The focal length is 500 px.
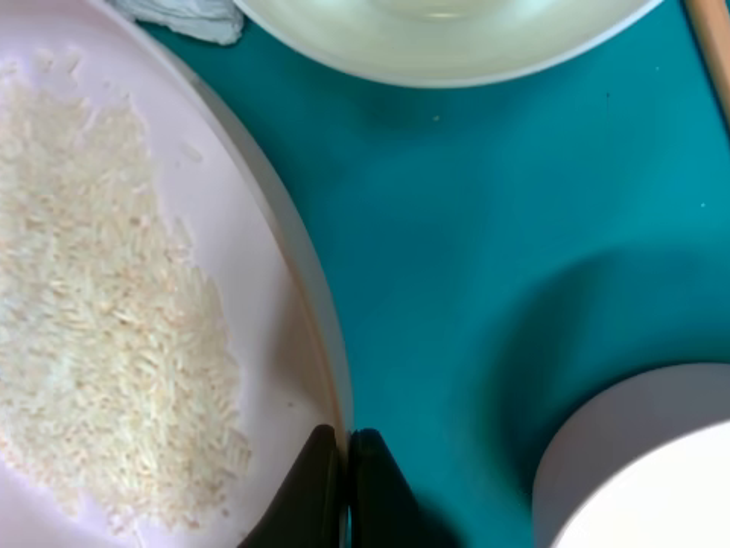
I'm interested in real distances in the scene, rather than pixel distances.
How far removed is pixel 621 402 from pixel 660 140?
78 mm

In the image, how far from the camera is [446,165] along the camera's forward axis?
0.491ft

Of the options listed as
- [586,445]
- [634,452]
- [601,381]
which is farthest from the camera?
[601,381]

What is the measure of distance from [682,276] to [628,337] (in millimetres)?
24

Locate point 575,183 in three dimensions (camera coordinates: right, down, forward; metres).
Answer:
(0.062, -0.027, 0.148)

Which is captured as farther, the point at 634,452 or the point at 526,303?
the point at 526,303

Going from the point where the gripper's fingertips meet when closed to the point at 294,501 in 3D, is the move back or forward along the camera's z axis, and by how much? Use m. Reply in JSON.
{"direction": "back", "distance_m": 0.031}

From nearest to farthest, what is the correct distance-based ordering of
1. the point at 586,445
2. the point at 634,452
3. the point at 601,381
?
the point at 634,452
the point at 586,445
the point at 601,381

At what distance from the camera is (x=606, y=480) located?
12.3cm

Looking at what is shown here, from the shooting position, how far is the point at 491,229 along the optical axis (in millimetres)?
154

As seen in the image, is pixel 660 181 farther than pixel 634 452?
Yes

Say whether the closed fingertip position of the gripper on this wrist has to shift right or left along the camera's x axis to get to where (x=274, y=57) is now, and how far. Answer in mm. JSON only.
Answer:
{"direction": "left", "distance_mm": 22}

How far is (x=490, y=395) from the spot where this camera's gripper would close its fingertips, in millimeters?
90

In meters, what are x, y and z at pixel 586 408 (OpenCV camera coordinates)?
(0.072, 0.044, 0.163)

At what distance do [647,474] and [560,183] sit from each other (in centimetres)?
8.3

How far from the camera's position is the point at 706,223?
0.149m

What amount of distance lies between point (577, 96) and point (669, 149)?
3.1 cm

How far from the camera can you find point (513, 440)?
17.6 cm

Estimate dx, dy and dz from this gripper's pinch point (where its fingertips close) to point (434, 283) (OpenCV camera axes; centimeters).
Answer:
(2.7, -3.1, 6.6)

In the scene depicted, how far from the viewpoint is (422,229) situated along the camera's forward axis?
156 mm

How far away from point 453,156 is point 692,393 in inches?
3.69

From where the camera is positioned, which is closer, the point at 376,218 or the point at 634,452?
the point at 634,452

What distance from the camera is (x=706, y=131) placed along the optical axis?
142mm

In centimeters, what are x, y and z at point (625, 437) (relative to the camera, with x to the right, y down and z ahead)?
(6.9, 4.4, 13.3)

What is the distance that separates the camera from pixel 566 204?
0.494 feet

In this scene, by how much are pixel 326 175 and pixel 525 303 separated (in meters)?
0.075

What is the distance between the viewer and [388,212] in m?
0.155
